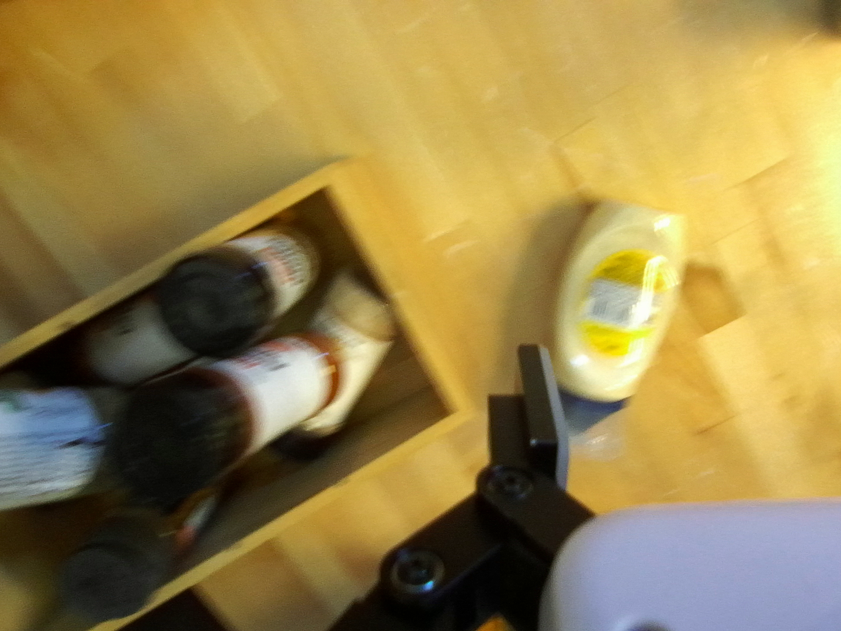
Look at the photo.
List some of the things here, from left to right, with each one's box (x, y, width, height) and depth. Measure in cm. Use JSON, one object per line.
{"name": "small spice bottle", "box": [57, 489, 161, 133], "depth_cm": 28.8}
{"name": "small spice bottle", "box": [110, 332, 230, 178], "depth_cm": 22.8}
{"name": "small spice bottle", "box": [156, 226, 162, 132], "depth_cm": 24.9}
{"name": "white plastic bottle", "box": [276, 270, 120, 187], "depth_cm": 32.2}
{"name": "white plastic bottle", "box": [552, 200, 132, 252], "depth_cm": 32.5}

